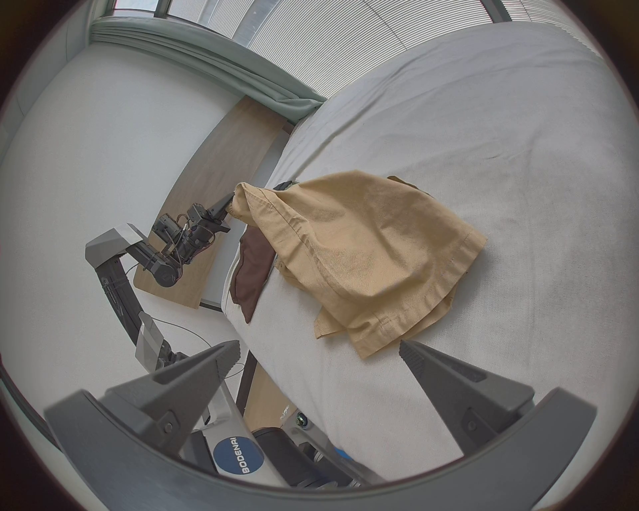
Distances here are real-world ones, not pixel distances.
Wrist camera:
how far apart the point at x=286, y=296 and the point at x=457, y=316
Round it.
approx 35 cm
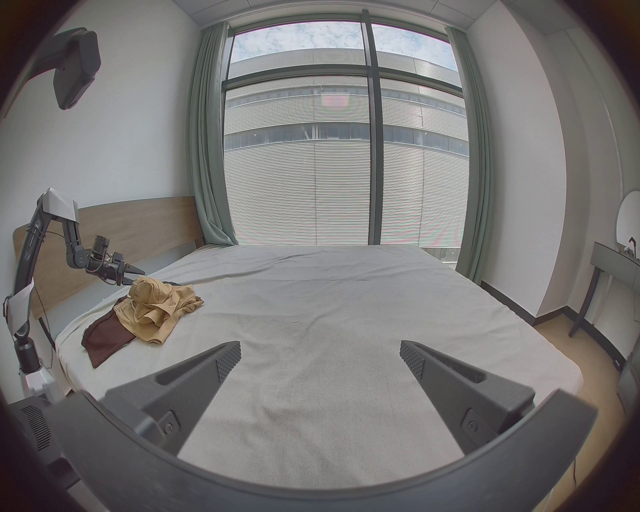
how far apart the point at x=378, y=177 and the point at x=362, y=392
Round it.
approx 144 cm
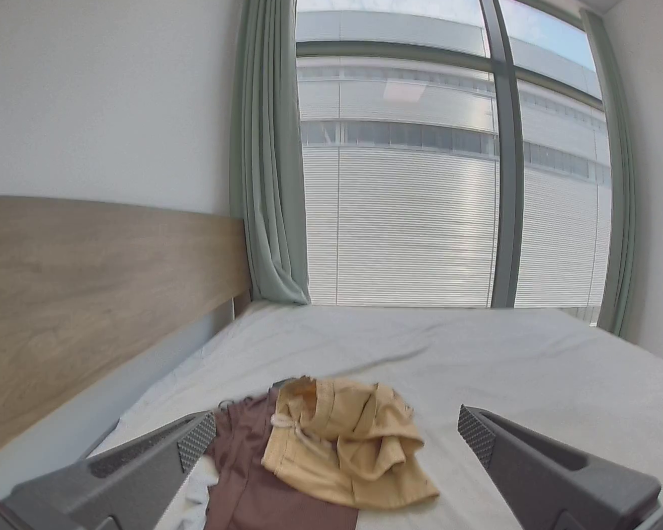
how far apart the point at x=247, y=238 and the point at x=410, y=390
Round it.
approx 112 cm
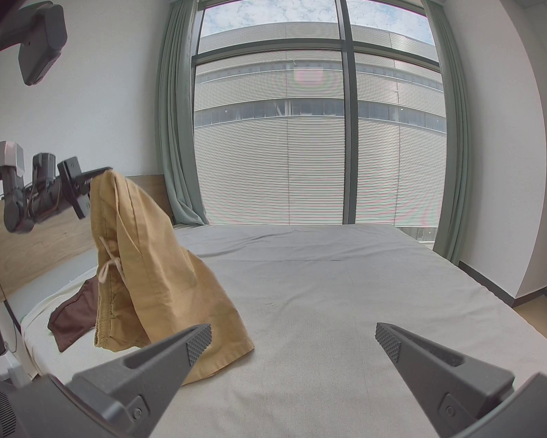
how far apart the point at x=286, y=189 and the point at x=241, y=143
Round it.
approx 56 cm
